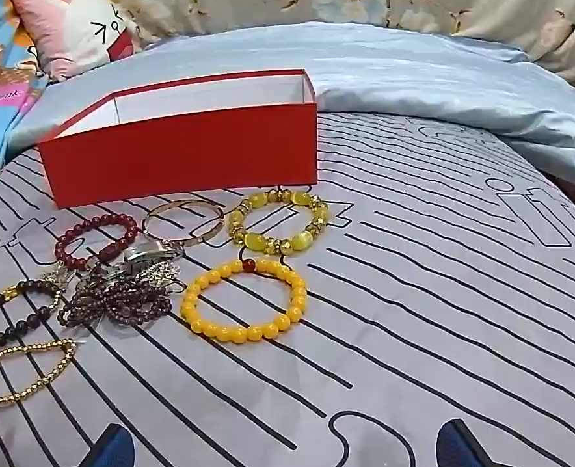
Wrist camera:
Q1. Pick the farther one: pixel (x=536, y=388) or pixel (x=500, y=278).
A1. Pixel (x=500, y=278).

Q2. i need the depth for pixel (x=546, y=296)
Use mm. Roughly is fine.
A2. ~197mm.

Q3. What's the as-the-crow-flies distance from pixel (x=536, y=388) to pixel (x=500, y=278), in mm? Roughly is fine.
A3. ~79mm.

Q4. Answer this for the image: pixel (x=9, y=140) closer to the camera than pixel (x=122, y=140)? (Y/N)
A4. N.

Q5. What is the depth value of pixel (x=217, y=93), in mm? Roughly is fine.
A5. ~447mm.

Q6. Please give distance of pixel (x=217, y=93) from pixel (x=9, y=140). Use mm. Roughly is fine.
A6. ~339mm.

